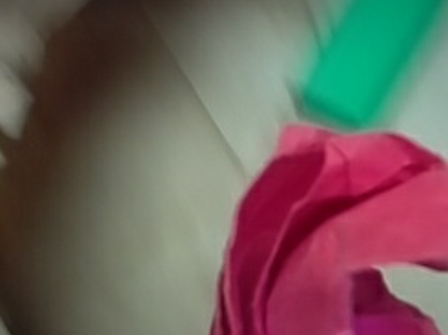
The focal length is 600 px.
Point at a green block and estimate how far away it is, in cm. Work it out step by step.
Position in the image: (372, 46)
Edges: (340, 22), (412, 61)
Size in pixels = sqrt((412 - 340)^2 + (61 - 22)^2) = 82 px
Physical size: about 2.8 cm
Distance = focal length * physical size / size in pixels = 600 * 2.8 / 82 = 20.5 cm
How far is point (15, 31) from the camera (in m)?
0.137
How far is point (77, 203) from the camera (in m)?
0.211
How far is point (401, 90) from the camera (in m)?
0.209
